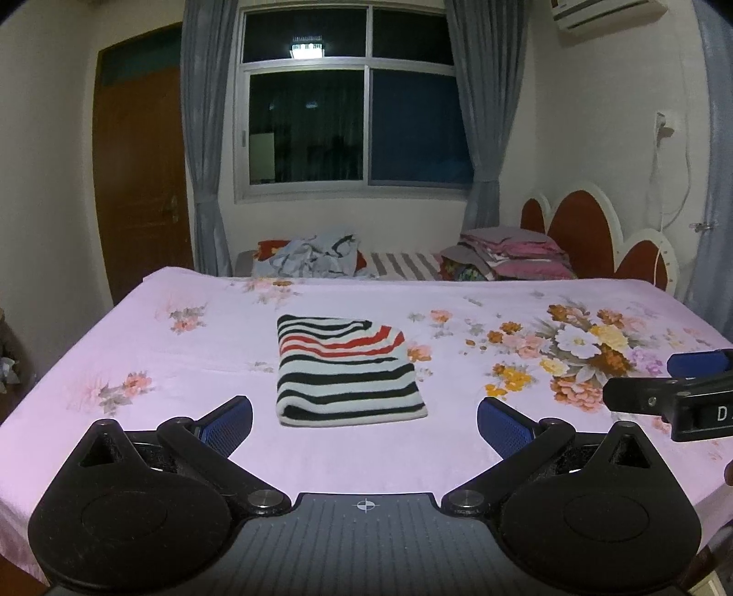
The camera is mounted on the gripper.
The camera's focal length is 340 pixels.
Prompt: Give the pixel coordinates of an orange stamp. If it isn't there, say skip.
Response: skip

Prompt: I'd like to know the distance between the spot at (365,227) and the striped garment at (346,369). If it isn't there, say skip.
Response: 1894 millimetres

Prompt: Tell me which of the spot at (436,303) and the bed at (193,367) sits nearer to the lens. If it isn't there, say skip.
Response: the bed at (193,367)

